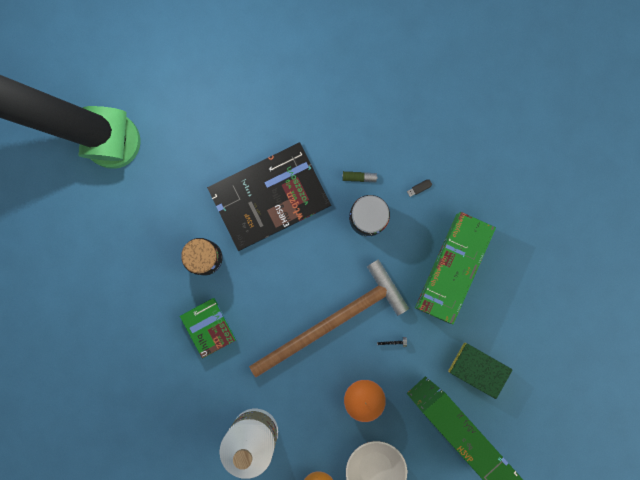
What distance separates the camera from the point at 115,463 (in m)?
1.884

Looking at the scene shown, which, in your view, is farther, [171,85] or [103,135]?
[171,85]

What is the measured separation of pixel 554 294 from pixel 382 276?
0.333 meters

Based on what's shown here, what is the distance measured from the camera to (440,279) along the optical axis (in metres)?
1.836

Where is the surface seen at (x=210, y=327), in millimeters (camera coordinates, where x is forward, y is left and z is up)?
(1869, 206, -164)

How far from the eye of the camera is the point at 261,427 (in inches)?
66.28

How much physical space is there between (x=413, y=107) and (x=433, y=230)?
24.0 cm

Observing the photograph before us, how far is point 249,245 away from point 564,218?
1.985 feet

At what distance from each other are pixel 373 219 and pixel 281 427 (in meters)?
0.435

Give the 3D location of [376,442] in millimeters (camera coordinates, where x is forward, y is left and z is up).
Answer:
(1842, -105, -375)

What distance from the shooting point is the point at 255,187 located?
189.4 cm

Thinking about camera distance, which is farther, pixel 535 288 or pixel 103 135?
pixel 535 288

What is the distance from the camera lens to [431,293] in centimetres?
183.5

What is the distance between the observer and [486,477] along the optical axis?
158.6cm

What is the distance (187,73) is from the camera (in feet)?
6.300

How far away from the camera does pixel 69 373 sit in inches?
74.49
